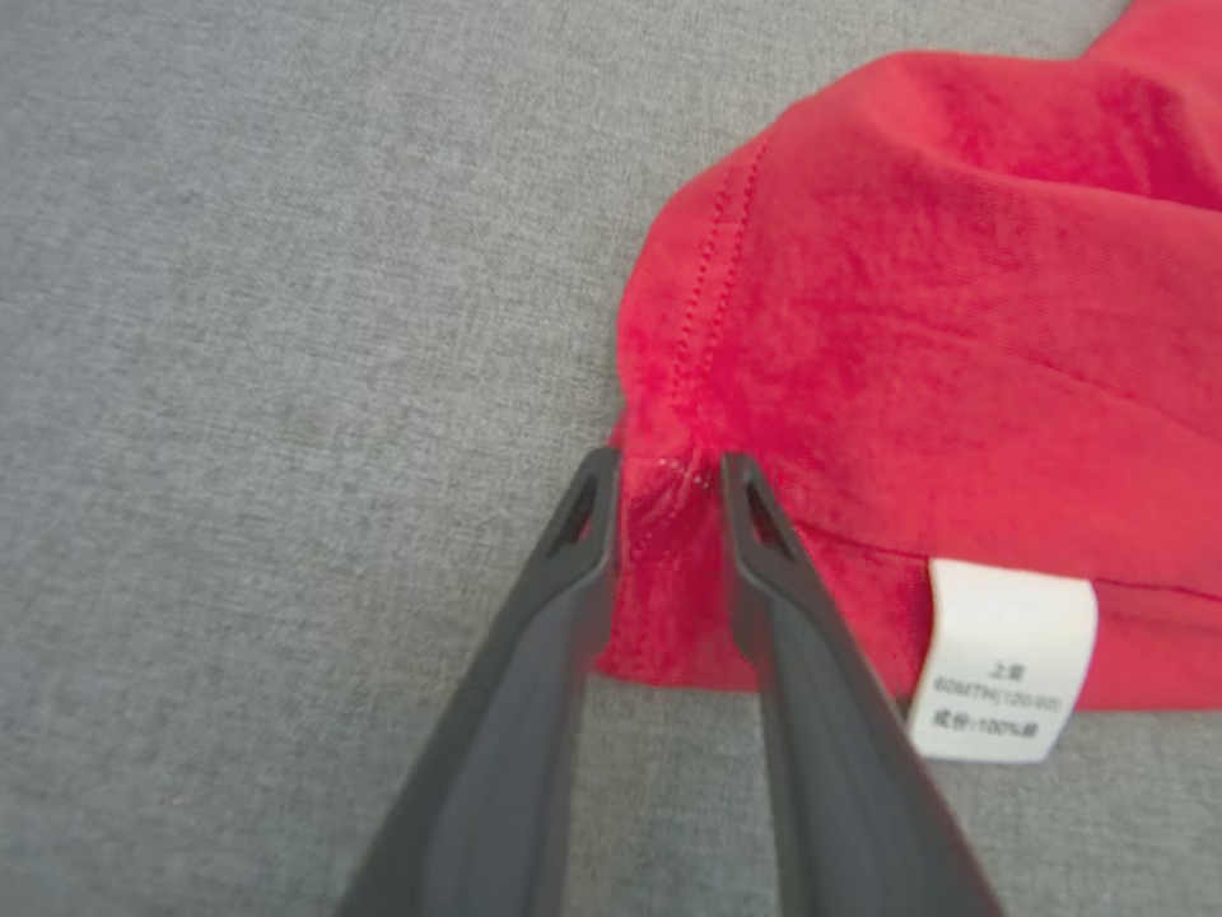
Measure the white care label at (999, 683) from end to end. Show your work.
Real size ≈ 3.0 cm
Endpoints: (988, 762), (1016, 571)
Size in the image = √((1016 - 988)² + (762 - 571)²) = 193 px
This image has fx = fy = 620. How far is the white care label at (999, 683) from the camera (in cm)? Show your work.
Distance from the camera = focal length × real size / size in the image = 620 × 3.0 / 193 = 9.6 cm
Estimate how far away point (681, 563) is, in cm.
10.0
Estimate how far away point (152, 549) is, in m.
0.093
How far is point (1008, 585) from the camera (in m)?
0.097
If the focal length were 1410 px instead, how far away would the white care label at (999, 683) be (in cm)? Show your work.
Distance from the camera = focal length × real size / size in the image = 1410 × 3.0 / 193 = 21.9 cm
